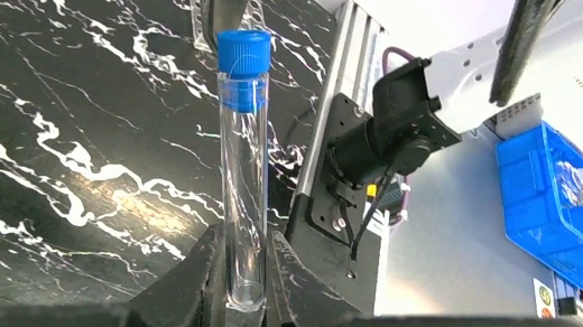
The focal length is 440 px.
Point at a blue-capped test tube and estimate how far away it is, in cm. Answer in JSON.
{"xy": [244, 50], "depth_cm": 10.0}
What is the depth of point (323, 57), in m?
0.585
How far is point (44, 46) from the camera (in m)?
0.367
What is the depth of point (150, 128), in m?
0.395
